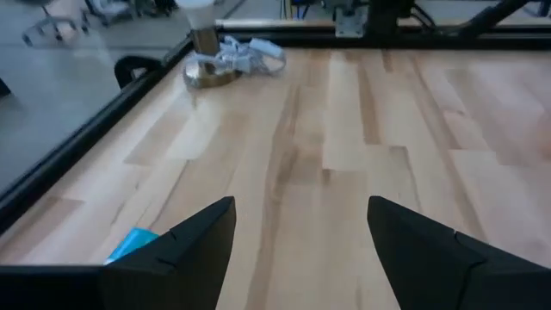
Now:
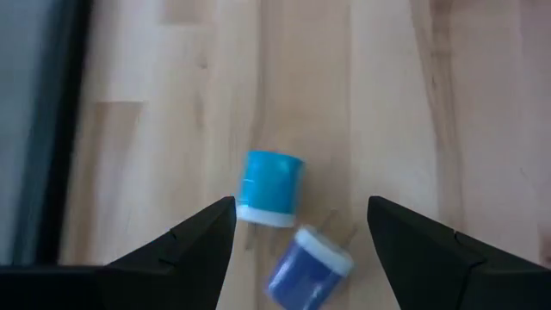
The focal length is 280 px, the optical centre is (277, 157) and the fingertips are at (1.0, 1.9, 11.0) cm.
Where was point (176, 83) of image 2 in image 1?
[113, 194]
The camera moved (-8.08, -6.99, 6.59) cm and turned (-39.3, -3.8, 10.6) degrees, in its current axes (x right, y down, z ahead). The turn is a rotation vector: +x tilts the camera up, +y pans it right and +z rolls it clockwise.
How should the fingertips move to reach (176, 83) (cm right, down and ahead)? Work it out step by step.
Match in image 1: (113, 194)
Lens distortion: small
Corrected for the turn = (113, 194) rotated by (39.3, 3.8, -10.6) degrees = (111, 21)
Parallax in x = 111 − 176 = -65 px
Pixels from centre = 111 − 277 = -166 px
Depth = (focal length × move right − pixels from centre × move ahead) ÷ parallax = (280 × (-8.08) − (-166) × 6.59) ÷ (-65) = (-2262.4 − (-1093.94)) ÷ (-65) = -1168.46 ÷ (-65) = 18.0 cm
Right of the camera = (x − centre x) × depth ÷ focal length = (176 − 277) × 18.0 ÷ 280 = -6.5 cm
Down from the camera = (y − centre y) × depth ÷ focal length = (83 − 157) × 18.0 ÷ 280 = -4.8 cm
Offset = (right, down, depth) − fingertips = (-6.5, -4.8, 18.0) − (1.0, 1.9, 11.0) = (-7.5, -6.7, 7.0) cm
Between the fingers? no
